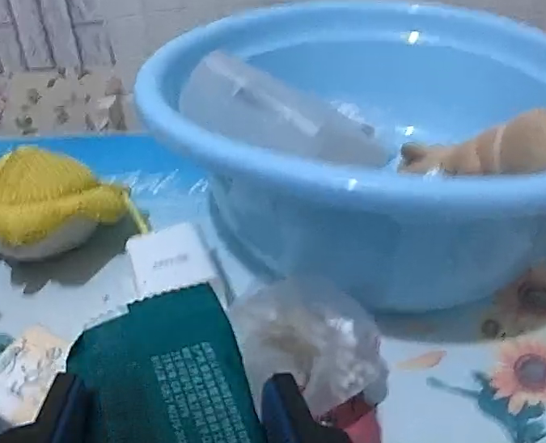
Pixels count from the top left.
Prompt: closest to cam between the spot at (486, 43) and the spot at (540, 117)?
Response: The spot at (540, 117)

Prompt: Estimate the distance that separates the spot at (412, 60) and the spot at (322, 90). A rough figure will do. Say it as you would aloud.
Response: Seven centimetres

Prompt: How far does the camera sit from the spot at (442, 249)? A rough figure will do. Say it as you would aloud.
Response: Seventeen centimetres

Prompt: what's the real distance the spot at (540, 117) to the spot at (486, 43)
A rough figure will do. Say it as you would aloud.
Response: Fourteen centimetres

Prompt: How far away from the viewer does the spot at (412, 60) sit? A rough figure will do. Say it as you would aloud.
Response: Thirty-three centimetres

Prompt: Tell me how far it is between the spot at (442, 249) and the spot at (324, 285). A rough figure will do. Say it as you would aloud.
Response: Five centimetres

